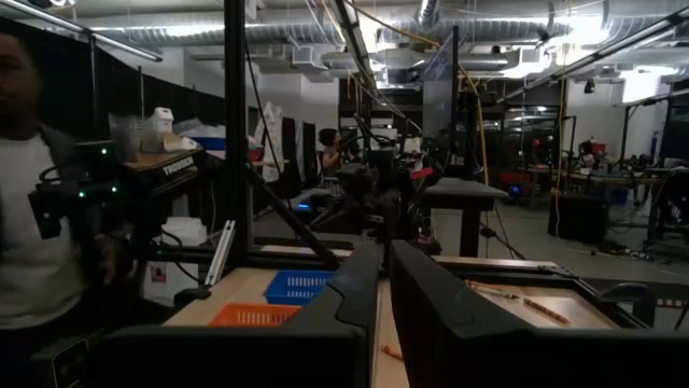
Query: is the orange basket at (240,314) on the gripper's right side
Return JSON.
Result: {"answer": false}
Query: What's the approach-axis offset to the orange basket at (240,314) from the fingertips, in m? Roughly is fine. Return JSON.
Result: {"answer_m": 0.30}
